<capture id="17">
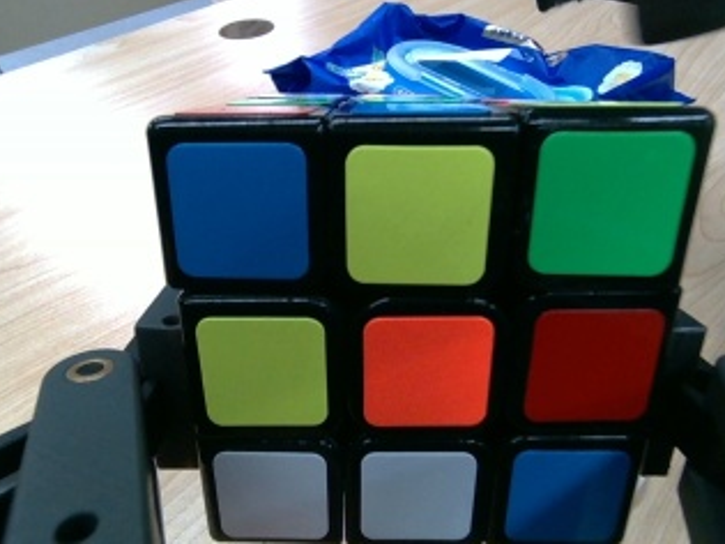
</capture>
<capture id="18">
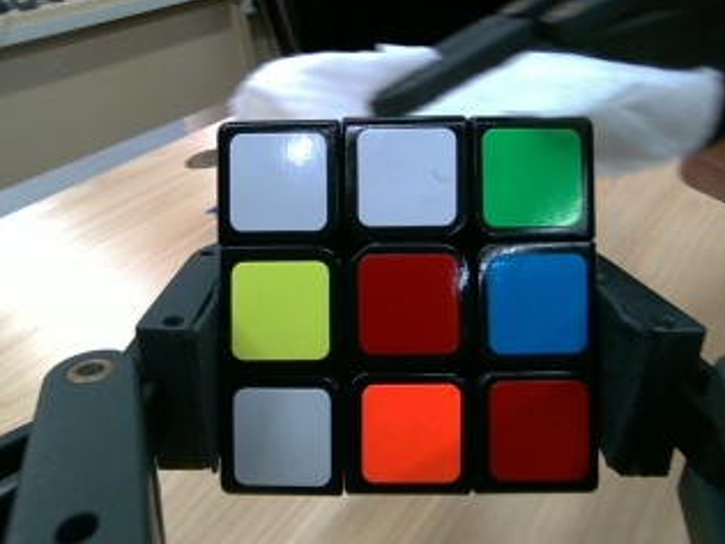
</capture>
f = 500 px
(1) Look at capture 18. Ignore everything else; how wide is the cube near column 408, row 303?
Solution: 6.2 centimeters
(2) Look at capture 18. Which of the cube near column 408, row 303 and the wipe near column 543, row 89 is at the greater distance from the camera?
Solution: the wipe
